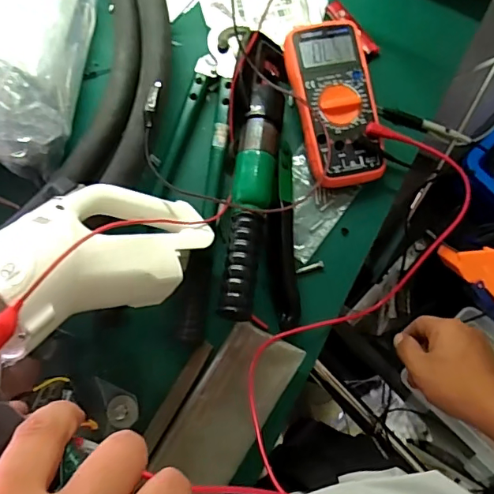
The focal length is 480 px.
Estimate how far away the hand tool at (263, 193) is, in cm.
48.5
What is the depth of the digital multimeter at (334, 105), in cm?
51.0
